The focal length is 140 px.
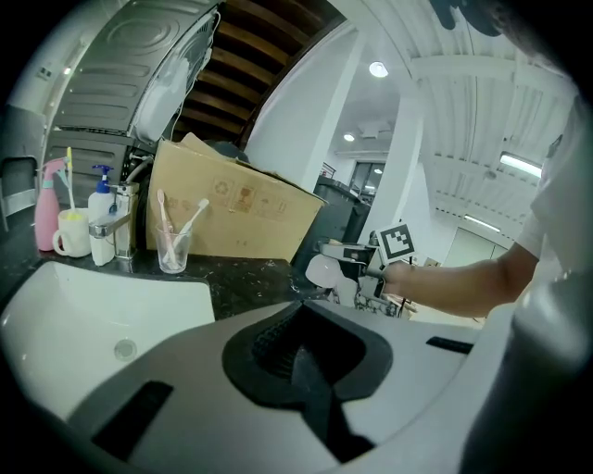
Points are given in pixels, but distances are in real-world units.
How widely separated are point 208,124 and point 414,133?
2410 millimetres

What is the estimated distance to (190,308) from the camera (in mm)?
201

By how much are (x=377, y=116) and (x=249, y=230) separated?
20.418 feet

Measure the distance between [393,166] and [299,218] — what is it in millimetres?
1235

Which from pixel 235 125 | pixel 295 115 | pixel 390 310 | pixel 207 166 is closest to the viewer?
pixel 207 166

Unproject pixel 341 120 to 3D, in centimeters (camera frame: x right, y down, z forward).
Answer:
(173.5, -477.5, 472.6)

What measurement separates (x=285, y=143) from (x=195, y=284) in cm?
103.5

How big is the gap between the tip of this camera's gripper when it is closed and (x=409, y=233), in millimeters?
216

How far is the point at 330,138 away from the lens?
2.301 feet

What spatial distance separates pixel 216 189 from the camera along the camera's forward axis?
0.307m

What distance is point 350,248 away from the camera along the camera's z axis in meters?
0.267

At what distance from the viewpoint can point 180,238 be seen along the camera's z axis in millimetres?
266

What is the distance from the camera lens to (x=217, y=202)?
1.059 feet

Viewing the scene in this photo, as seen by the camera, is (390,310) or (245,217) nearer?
(245,217)

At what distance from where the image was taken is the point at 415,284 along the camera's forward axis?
0.697 ft

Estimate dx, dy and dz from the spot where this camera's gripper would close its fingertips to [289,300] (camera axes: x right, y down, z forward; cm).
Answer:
(-3.2, 10.6, 21.6)

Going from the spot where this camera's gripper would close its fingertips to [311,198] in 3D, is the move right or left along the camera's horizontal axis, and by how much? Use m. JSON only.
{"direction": "right", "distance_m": 0.035}

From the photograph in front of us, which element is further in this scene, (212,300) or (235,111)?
(235,111)

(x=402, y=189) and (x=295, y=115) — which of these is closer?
(x=295, y=115)

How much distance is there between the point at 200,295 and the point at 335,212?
1.042 metres

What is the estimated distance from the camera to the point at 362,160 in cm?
579.3

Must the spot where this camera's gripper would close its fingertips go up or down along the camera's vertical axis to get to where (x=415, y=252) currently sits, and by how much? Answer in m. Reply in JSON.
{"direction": "up", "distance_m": 0.025}

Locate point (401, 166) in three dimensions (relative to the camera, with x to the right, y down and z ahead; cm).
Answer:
(93.7, -64.0, 104.3)

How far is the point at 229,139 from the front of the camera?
1.722m

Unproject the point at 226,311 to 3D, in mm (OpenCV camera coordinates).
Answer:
(-139, 145, 230)

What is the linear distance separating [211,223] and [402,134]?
1.725 m

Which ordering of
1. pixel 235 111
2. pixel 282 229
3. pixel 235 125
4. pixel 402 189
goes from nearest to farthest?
1. pixel 282 229
2. pixel 402 189
3. pixel 235 111
4. pixel 235 125
